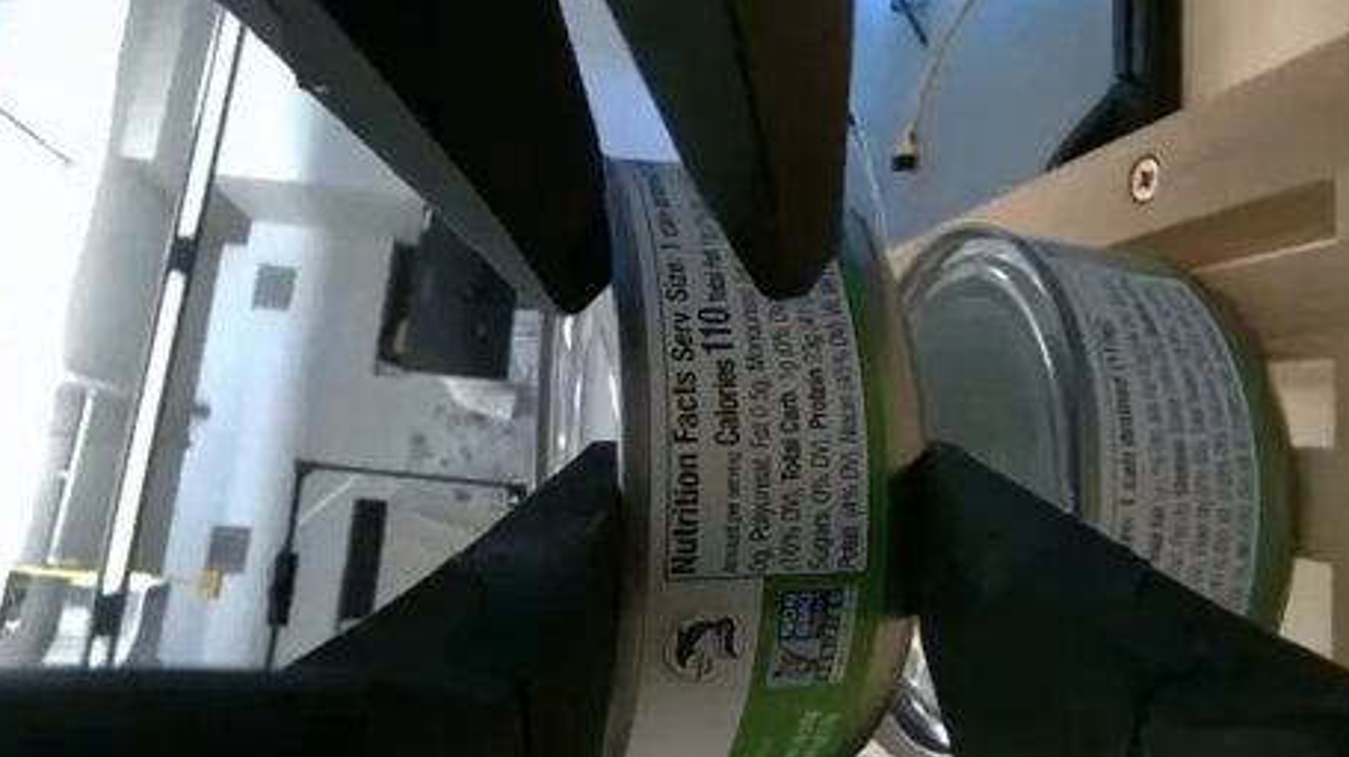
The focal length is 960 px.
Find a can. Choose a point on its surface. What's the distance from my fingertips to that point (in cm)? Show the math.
Where the fingertips would meet: pixel (777, 473), depth: about 11.0 cm
Can: pixel (1090, 368), depth: about 12.8 cm
Ahead = object depth - fingertip depth = 12.8 - 11.0 = 1.8 cm
Right of the fingertips: about 4.4 cm
Down from the fingertips: about -1.1 cm
Distance = sqrt(ahead^2 + right^2 + down^2) = sqrt(1.8^2 + 4.4^2 + (-1.1)^2) = 4.9 cm
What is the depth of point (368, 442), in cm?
365.5
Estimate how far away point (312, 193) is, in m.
3.666
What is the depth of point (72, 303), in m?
3.346
